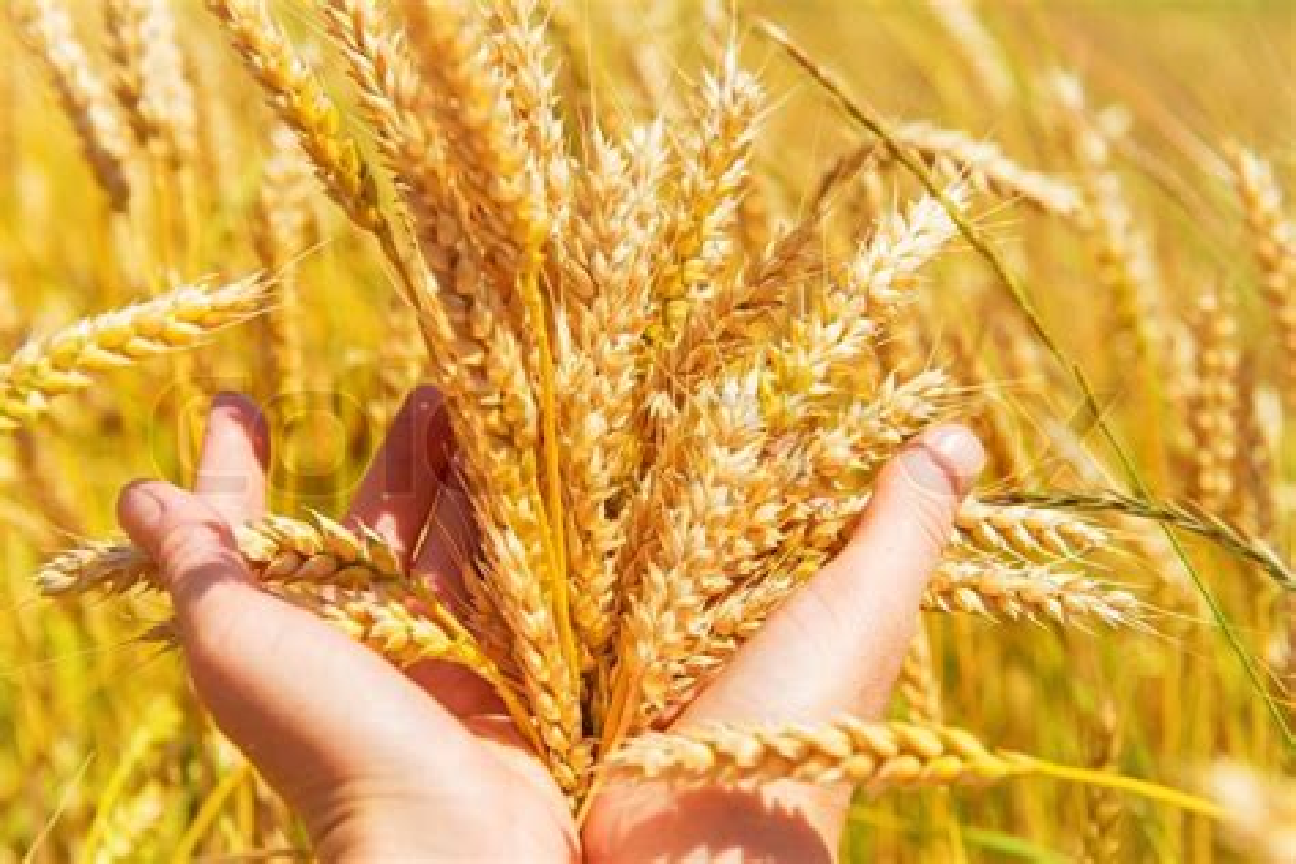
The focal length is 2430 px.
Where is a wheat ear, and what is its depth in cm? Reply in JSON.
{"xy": [854, 761], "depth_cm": 59.9}
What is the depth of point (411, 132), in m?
0.634
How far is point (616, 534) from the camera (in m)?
0.692
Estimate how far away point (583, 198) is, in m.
0.684
